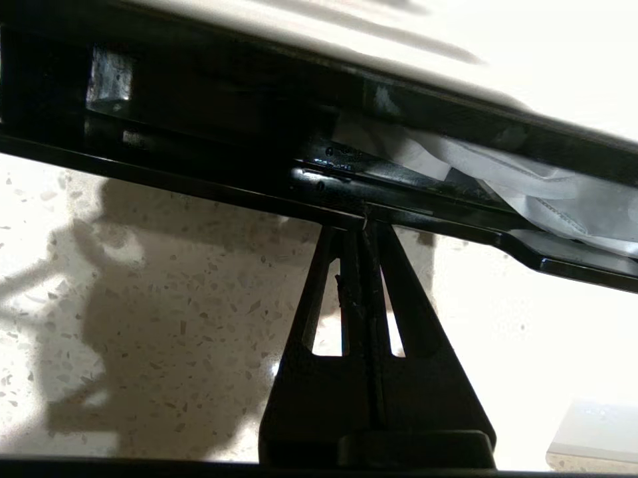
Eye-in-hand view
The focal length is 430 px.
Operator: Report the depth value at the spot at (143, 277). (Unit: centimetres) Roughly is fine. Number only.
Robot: 16
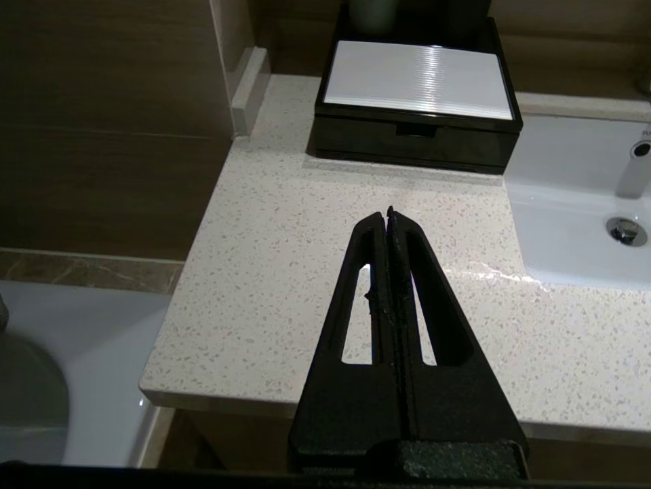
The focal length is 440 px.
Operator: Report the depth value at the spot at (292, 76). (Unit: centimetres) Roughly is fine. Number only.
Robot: 62
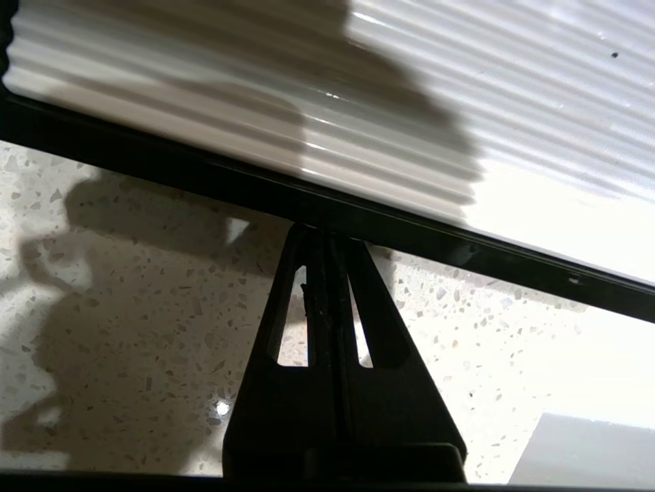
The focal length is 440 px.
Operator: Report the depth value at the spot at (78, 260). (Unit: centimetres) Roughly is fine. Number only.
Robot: 15
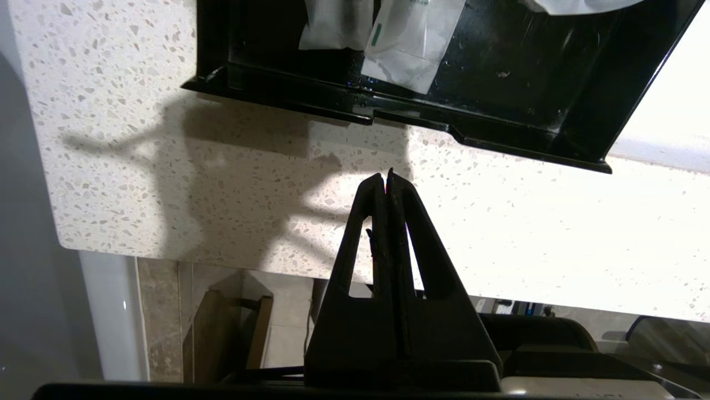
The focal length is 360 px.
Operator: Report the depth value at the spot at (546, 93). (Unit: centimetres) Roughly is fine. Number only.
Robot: 20
